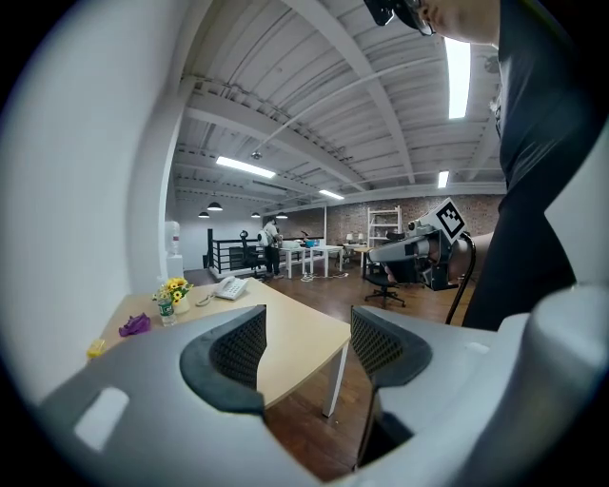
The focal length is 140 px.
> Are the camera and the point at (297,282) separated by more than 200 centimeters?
yes
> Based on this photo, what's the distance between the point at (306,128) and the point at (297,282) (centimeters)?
325.0
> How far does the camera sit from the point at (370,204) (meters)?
4.972
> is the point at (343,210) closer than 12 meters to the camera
yes
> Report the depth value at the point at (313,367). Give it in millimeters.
359
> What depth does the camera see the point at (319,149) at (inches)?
108.5
